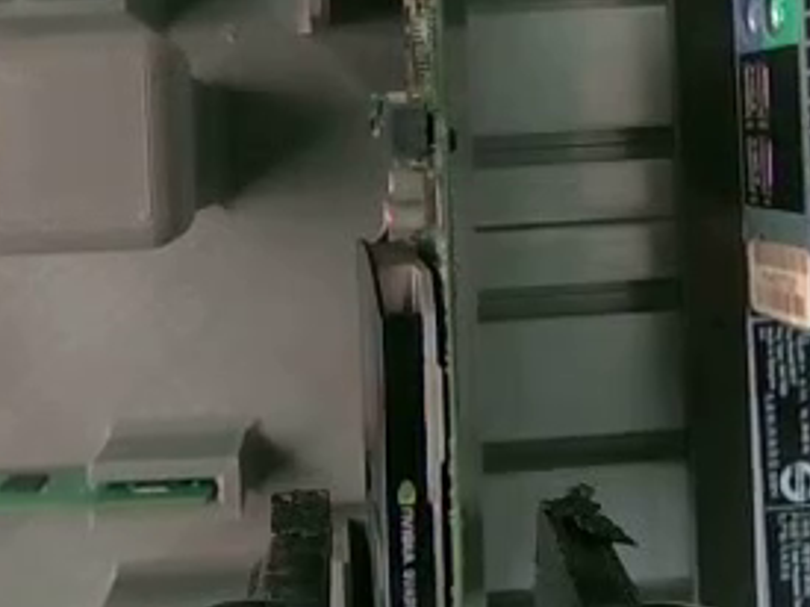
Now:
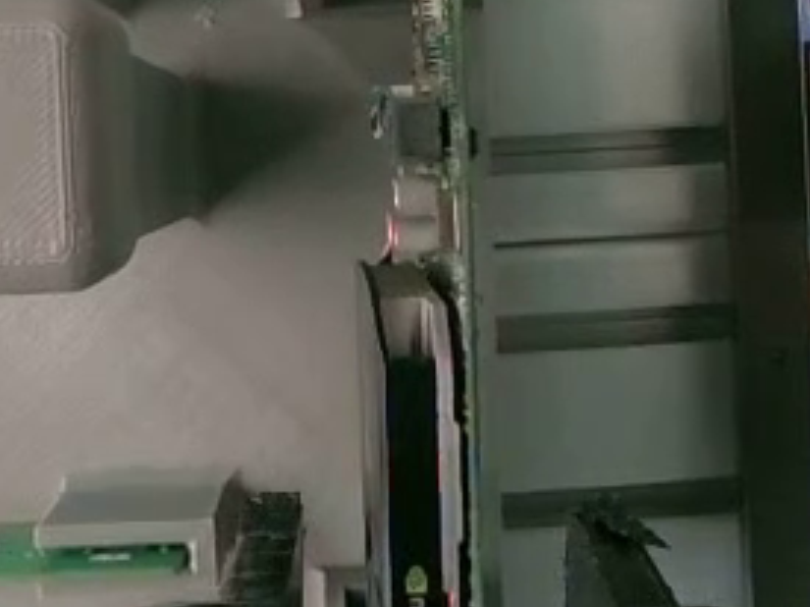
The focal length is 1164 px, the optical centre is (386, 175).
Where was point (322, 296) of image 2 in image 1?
[329, 271]
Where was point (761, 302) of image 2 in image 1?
[703, 276]
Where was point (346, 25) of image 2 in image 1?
[348, 40]
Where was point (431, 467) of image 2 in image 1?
[419, 401]
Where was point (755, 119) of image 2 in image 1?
[697, 120]
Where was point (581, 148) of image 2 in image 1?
[552, 145]
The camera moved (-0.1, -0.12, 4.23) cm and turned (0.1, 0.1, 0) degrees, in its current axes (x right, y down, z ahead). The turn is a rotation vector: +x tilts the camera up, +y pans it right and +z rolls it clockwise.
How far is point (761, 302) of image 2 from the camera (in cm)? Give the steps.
Same point in image 1: (703, 276)
Lens distortion: small
Without the rotation = (703, 276) rotated by (-0.1, -0.1, 0) degrees = (701, 278)
Disparity in x = 701 - 761 = -60 px
Pixels from centre = 701 - 386 = 315 px
Depth = (focal length × move right - pixels from centre × move ahead) / disparity = (1164 × (-0.1) - 315 × 4.23) / (-60) = (-116.4 - 1332.45) / (-60) = -1448.85 / (-60) = 24.1 cm
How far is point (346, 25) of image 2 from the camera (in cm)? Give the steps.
Same point in image 1: (348, 40)
Lens distortion: small
Without the rotation = (348, 40) rotated by (-0.1, -0.1, 0) degrees = (346, 42)
Disparity in y = 42 - 25 = 17 px
Pixels from centre = 42 - 175 = -133 px
Depth = (focal length × move down - pixels from centre × move ahead) / disparity = (1164 × (-0.12) - (-133) × 4.23) / 17 = (-139.68 - (-562.59)) / 17 = 422.91 / 17 = 24.9 cm
